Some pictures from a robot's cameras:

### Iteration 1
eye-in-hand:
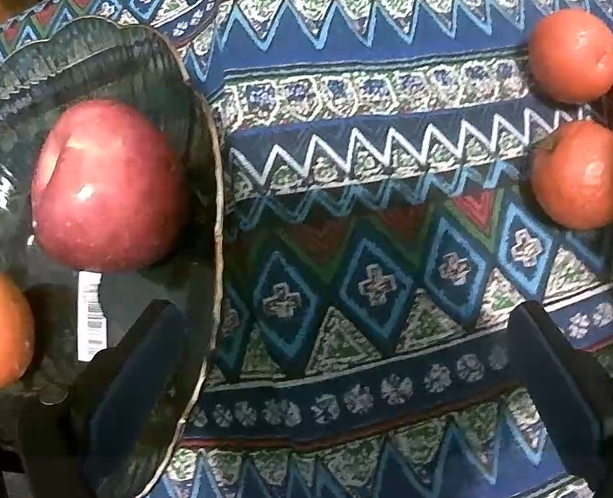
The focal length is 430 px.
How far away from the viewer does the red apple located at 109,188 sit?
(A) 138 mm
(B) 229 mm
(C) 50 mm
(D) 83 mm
A
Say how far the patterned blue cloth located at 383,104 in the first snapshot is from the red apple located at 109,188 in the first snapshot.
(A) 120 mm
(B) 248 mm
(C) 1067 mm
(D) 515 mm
A

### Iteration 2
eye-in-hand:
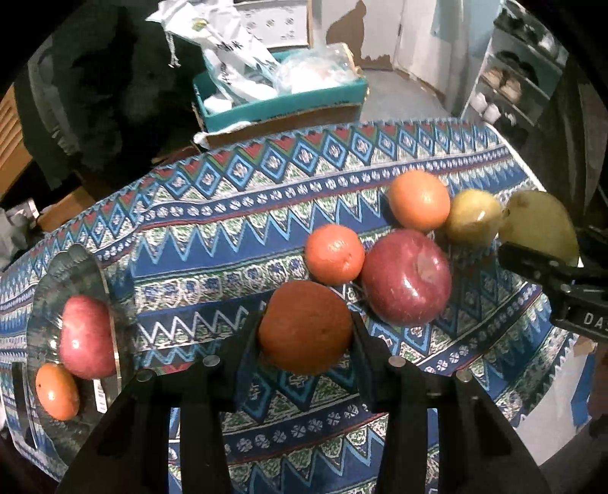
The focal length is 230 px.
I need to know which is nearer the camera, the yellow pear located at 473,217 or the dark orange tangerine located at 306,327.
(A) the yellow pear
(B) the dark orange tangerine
B
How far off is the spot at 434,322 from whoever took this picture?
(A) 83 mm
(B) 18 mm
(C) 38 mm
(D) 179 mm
D
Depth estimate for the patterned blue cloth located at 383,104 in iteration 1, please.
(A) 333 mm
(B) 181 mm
B
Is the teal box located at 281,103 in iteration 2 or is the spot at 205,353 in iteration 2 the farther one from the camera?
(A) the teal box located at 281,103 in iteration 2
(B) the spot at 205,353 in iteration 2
A
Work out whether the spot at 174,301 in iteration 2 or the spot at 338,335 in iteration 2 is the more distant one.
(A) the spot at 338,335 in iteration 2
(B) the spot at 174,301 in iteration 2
B
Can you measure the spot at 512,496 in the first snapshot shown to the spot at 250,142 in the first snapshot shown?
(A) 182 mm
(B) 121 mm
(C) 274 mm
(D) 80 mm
A
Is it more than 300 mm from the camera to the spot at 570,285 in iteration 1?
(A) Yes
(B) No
B
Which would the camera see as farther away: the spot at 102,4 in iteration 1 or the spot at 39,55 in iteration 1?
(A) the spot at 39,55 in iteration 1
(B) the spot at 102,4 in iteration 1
B
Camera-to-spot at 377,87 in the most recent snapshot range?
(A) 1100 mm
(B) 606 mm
A
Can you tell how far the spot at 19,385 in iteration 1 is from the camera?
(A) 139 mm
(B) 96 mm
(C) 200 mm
C
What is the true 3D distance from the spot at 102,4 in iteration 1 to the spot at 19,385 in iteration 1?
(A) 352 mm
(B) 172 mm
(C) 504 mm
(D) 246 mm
D
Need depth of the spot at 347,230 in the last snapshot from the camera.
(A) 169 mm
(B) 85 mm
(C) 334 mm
A
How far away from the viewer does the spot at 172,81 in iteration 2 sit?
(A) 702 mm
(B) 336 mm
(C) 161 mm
B
